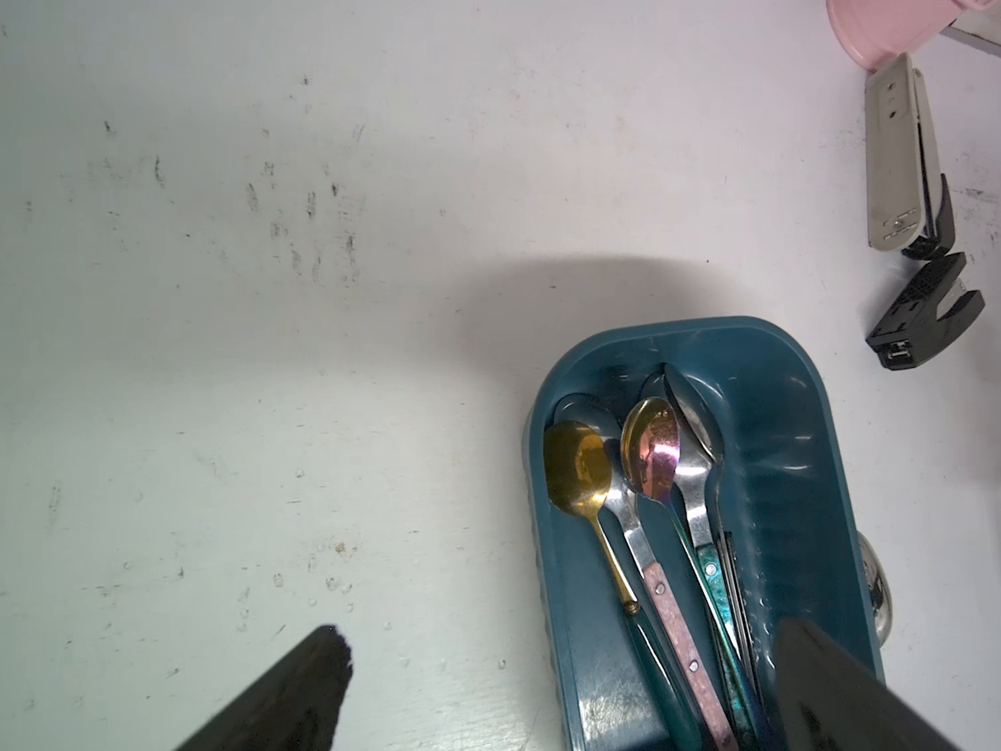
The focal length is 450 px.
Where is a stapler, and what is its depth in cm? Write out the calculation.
Pixel: (910, 202)
Edge pixels: (924, 83), (925, 360)
Size in the image = √((925 - 924)² + (360 - 83)²) = 277 px
Real size ≈ 22.2 cm
Depth = focal length · real size / size in the image = 450 · 22.2 / 277 = 36.1 cm
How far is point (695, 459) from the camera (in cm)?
25.8
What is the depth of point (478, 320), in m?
0.248
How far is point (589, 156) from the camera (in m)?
0.285
